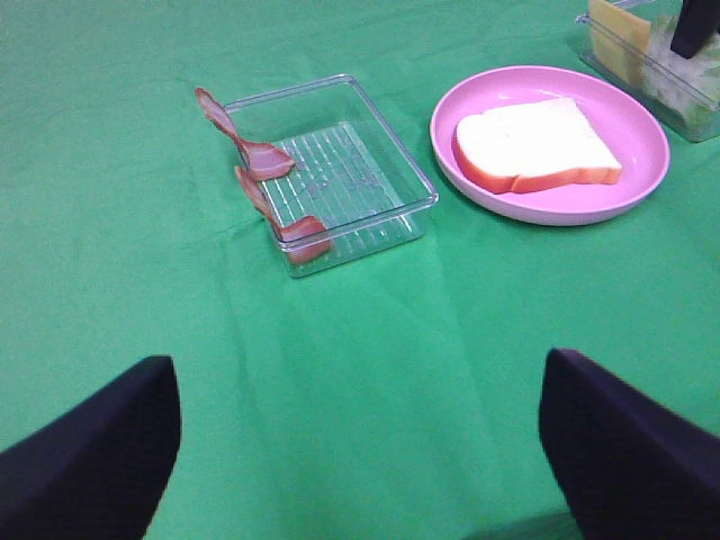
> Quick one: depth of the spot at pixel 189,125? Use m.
0.575 meters
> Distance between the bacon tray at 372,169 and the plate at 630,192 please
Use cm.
22.7 centimeters
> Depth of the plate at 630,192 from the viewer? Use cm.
48.6 centimeters
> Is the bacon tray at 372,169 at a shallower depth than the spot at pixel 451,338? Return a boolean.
false
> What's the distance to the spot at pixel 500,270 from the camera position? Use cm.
44.7 centimeters
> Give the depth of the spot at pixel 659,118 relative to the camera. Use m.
0.571 meters
